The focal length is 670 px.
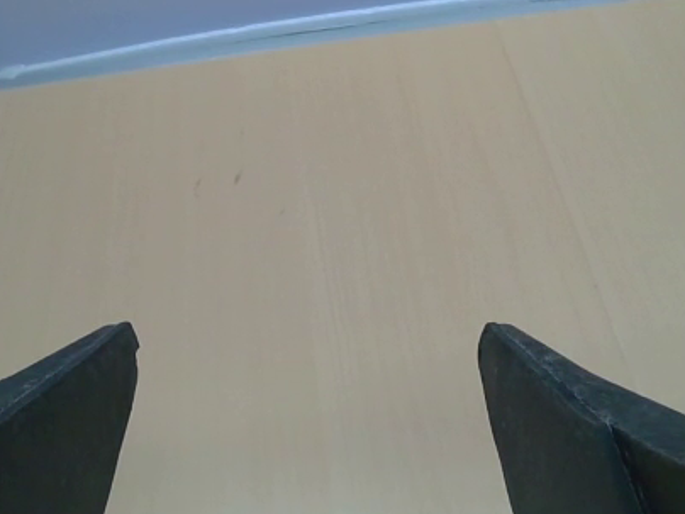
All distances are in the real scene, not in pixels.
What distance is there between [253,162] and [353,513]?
29.7cm

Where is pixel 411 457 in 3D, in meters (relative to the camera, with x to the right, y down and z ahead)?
(0.042, 0.124, 0.410)

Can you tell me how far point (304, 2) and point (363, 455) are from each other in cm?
44.6

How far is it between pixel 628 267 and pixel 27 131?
0.525 meters

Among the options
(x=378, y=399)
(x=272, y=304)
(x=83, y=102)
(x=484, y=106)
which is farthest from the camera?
(x=83, y=102)

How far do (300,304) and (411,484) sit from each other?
0.484 feet

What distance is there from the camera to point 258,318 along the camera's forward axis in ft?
1.556

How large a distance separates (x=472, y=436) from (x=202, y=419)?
0.175 metres

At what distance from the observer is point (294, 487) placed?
405 millimetres

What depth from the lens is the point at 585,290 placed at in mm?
465

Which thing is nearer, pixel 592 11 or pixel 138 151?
pixel 138 151

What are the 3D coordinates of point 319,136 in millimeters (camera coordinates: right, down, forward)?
(-20, -103, 569)

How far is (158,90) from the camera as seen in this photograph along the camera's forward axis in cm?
62.0

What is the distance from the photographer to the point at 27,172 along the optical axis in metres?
0.576

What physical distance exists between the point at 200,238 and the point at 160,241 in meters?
0.033

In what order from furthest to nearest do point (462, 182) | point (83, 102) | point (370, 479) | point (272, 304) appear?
1. point (83, 102)
2. point (462, 182)
3. point (272, 304)
4. point (370, 479)

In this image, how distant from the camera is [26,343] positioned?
0.479 m

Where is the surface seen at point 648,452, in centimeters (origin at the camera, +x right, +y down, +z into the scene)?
(3.5, 2.3, 7.6)

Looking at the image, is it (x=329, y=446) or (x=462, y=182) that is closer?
(x=329, y=446)

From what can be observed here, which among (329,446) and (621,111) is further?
(621,111)

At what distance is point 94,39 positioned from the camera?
0.658 m

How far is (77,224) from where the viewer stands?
21.16 inches

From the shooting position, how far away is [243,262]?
50.2cm
